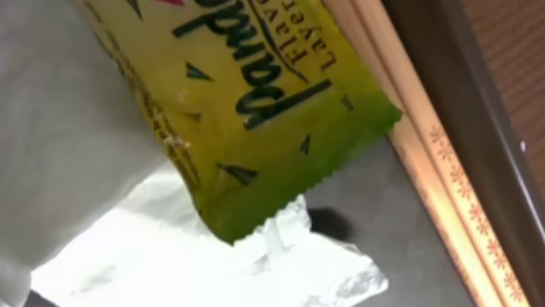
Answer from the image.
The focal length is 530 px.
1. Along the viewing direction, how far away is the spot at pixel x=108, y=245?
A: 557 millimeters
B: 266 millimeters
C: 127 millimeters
C: 127 millimeters
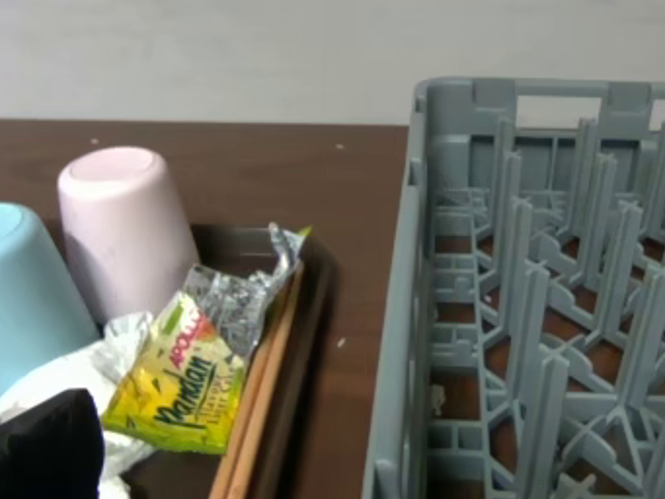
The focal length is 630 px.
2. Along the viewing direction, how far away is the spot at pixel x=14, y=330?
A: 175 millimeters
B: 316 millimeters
B: 316 millimeters
